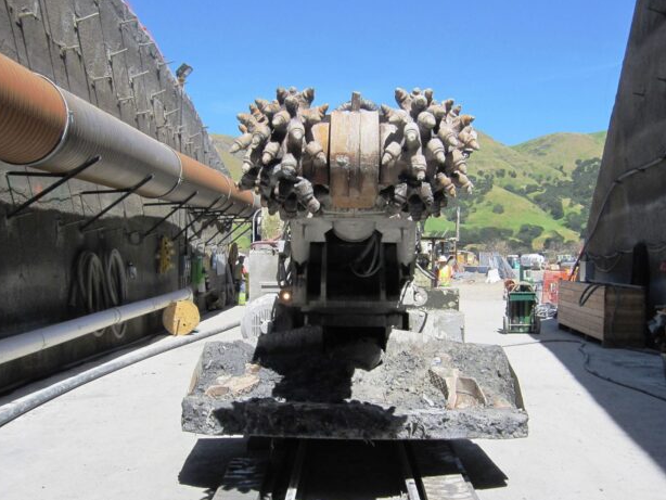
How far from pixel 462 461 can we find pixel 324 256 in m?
2.55

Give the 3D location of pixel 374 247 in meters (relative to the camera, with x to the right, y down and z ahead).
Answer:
(0.39, -0.02, 6.01)

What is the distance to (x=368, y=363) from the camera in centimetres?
641

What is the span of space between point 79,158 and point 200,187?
249 inches

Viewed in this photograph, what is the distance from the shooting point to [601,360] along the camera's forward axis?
12.8 m

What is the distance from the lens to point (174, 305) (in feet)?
52.7

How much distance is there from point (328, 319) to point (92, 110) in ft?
15.9

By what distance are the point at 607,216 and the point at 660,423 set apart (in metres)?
11.7

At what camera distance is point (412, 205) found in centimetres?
410

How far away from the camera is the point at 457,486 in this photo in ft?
17.7

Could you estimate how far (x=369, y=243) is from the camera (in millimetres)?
5901

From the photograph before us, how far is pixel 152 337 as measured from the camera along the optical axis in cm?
1562

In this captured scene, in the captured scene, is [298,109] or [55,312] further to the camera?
[55,312]

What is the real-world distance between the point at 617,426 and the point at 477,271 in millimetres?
40590

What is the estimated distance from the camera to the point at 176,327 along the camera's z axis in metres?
16.0

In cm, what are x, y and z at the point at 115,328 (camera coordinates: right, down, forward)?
(-453, 163, 1345)

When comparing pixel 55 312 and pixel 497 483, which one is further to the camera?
pixel 55 312

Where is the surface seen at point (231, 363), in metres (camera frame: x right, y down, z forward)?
(-0.99, 1.11, 6.30)

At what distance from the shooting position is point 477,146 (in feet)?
14.1

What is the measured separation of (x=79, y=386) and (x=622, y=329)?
1119 cm

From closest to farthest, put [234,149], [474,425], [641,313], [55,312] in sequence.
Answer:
[234,149] < [474,425] < [55,312] < [641,313]

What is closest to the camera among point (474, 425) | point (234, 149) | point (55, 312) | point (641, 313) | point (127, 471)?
point (234, 149)

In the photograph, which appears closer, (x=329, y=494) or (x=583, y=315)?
(x=329, y=494)
